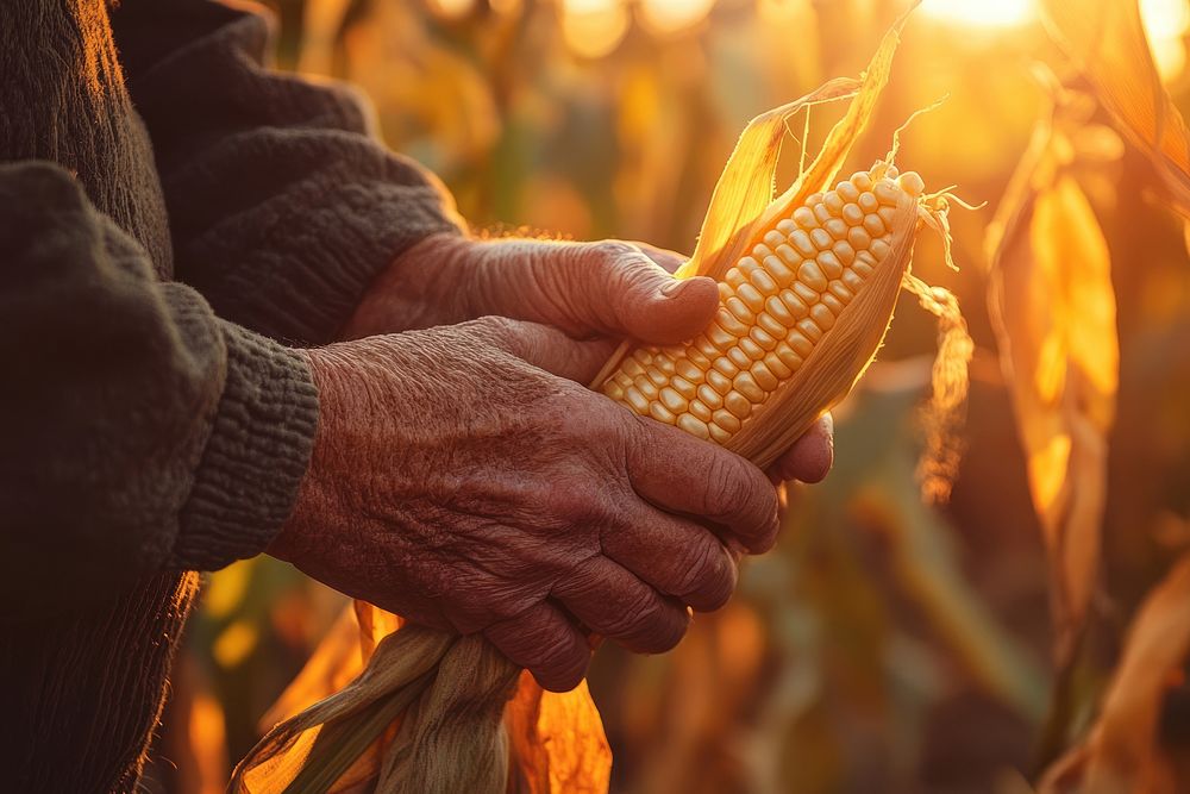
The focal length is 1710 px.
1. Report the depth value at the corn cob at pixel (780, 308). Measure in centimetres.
It's 59.8 centimetres away.
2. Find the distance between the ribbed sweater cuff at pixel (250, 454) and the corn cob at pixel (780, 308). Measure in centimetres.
Just about 19.7 centimetres.
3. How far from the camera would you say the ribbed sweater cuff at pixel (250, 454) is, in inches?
19.8 inches, roughly.
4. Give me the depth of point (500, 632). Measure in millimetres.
The camera is 584 millimetres from point (500, 632).
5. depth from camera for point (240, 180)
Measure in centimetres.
About 67.3 centimetres.
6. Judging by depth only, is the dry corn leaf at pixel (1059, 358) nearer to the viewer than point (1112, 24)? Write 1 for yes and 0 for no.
0
